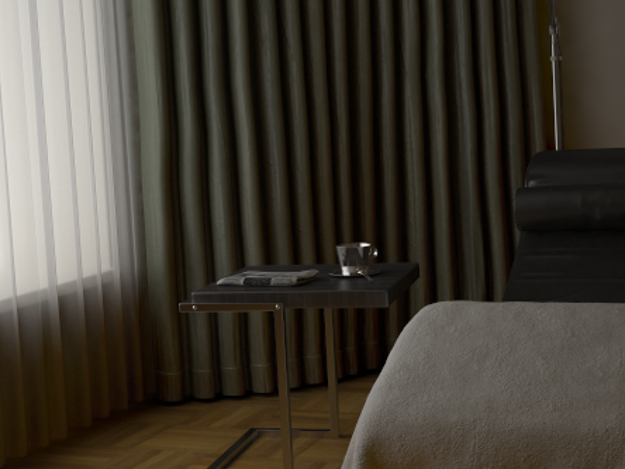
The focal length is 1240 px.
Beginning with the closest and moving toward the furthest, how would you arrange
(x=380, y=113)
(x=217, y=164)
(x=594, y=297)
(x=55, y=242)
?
(x=594, y=297)
(x=55, y=242)
(x=217, y=164)
(x=380, y=113)

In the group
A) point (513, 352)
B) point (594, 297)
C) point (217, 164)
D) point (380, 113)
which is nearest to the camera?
point (513, 352)

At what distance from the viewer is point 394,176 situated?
448 centimetres

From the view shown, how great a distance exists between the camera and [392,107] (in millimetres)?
4441

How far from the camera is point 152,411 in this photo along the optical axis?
4128 mm

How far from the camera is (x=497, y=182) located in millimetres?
4551

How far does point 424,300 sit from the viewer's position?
4.55 metres

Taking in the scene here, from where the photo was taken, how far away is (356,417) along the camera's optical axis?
155 inches

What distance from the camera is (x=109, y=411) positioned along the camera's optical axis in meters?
3.93

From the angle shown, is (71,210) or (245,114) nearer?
(71,210)

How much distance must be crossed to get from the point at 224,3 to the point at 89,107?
0.64m

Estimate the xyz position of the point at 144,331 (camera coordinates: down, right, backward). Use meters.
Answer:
(0.33, -0.57, -4.19)

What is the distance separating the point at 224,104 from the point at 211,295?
1095 millimetres

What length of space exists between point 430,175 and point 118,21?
128 cm

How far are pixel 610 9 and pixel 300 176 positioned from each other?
140 cm

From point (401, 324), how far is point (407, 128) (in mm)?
730

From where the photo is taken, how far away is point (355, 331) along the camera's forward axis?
4441 mm

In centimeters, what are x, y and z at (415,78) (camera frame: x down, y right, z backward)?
(-56, 37, -446)

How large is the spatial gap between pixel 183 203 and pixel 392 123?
2.72 ft

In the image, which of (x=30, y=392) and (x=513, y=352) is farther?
(x=30, y=392)

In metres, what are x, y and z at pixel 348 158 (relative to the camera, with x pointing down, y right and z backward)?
(-0.27, 0.13, -4.36)

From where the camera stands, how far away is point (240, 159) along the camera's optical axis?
4180mm

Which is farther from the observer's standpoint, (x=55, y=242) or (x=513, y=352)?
(x=55, y=242)
